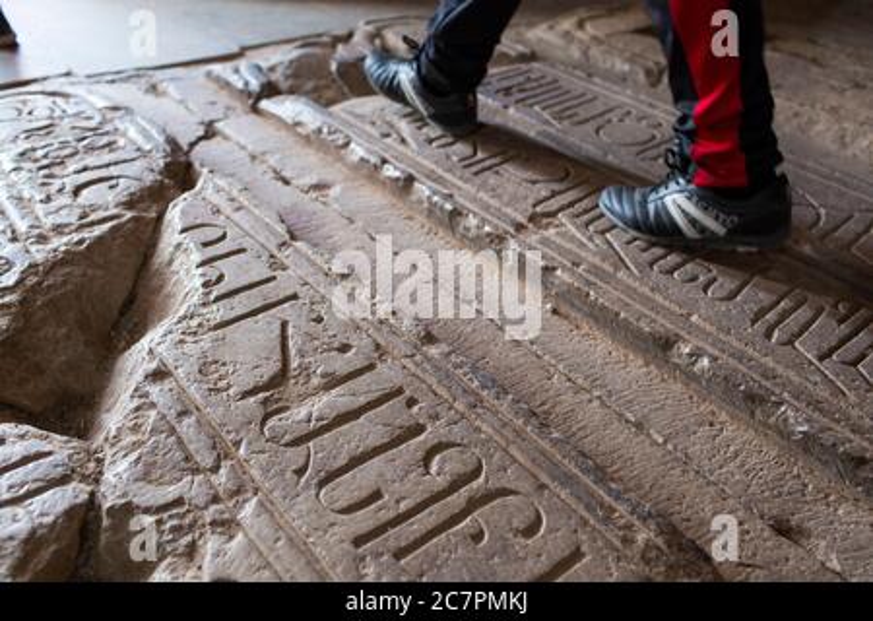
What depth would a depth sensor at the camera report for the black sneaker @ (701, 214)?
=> roughly 1.49m
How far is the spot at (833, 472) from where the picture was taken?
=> roughly 1.24m
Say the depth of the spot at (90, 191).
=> roughly 1.61m
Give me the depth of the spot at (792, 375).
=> roughly 1.31m
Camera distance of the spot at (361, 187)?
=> roughly 1.74m
